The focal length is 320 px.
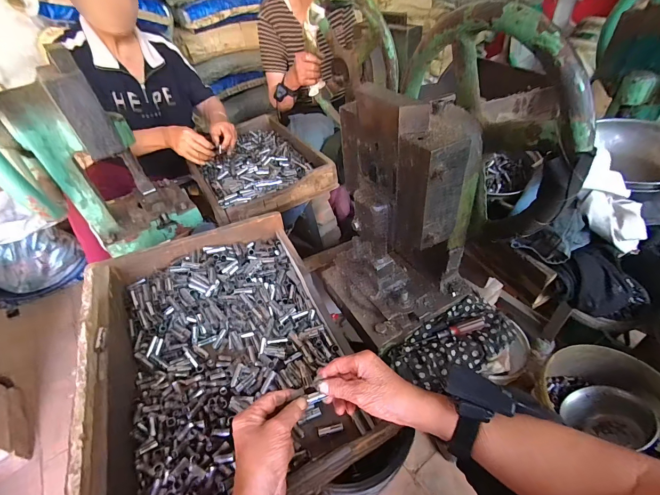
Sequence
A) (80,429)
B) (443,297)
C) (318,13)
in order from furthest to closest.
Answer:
(318,13) → (443,297) → (80,429)

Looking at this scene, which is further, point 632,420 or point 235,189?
point 235,189

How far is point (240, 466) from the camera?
12.56 inches

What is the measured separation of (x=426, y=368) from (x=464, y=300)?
15.5cm

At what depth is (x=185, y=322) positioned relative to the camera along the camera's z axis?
608 mm

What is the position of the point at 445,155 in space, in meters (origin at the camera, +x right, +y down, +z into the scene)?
(0.127, -0.100, 0.344)

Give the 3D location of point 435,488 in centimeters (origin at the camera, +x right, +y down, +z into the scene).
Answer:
(23.9, 54.6, 69.4)

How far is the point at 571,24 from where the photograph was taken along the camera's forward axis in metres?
1.790

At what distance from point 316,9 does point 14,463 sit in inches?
52.32

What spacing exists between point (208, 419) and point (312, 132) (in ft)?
3.011

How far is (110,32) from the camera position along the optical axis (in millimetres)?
925

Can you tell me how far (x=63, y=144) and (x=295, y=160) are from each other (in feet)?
1.701

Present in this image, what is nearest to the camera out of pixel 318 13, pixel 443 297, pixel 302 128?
pixel 443 297

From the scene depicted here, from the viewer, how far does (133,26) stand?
98.9cm

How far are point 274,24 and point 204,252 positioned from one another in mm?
865

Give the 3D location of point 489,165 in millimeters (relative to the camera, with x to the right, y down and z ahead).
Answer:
(358, -182, 700)

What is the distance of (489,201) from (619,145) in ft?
1.618

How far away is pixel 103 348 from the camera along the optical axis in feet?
1.558

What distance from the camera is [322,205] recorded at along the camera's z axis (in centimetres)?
109.1

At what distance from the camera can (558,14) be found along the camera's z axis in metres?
1.822

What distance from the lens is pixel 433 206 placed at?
1.268 ft

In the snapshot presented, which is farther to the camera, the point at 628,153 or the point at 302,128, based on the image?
the point at 302,128
